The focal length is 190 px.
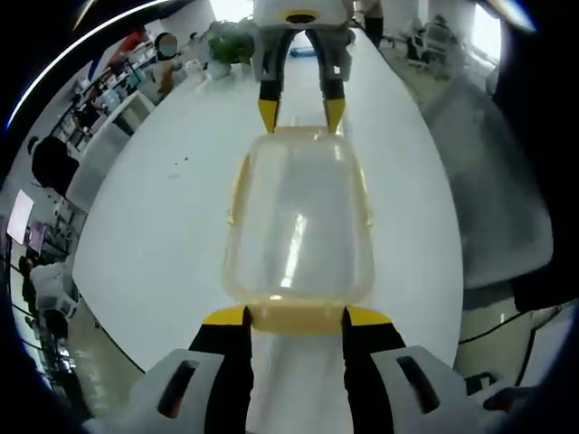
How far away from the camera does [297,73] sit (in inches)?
21.54

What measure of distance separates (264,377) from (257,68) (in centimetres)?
37.9

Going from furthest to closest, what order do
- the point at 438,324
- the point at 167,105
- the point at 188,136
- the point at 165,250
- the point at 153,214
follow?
1. the point at 167,105
2. the point at 188,136
3. the point at 153,214
4. the point at 165,250
5. the point at 438,324

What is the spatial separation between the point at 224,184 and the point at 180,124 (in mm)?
414

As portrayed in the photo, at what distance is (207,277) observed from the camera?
10.81 inches

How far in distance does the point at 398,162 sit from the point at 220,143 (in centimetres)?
39.7

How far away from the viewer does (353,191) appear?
0.686 ft

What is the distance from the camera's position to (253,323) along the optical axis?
0.349 feet

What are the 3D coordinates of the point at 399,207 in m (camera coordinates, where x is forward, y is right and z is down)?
(0.275, 0.167, -0.016)

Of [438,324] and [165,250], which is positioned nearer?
[438,324]

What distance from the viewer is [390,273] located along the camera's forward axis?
0.235 metres

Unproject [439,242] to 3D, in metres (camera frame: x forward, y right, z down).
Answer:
(0.237, 0.227, 0.040)

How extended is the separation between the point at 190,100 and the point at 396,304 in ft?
3.104

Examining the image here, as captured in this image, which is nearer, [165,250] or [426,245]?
[426,245]

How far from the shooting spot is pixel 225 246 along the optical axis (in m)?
0.293

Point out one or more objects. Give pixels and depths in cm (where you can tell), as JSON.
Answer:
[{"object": "white table", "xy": [154, 226], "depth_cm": 34.2}, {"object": "grey chair", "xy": [493, 181]}, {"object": "end latch", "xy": [294, 321], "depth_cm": 10.7}, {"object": "green plant", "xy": [231, 41]}, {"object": "clear plastic container", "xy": [298, 226]}]

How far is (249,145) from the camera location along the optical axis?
0.390 meters

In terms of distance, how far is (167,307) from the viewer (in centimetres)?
25.8
